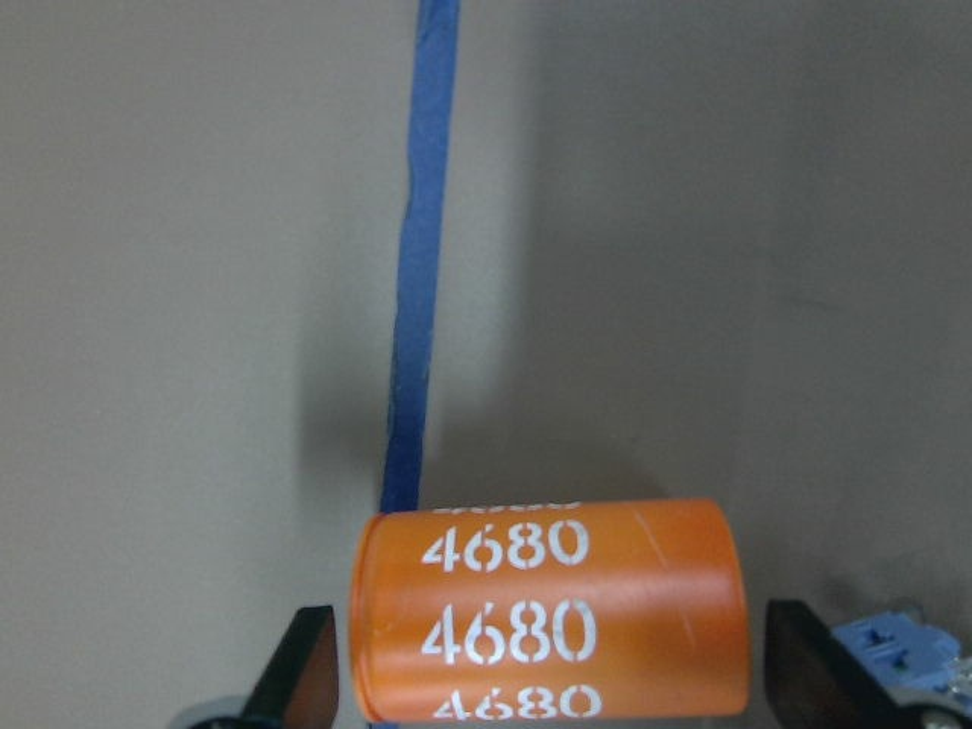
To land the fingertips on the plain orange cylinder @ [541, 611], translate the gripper 0.2 cm left, 1.1 cm up and 1.9 cm back.
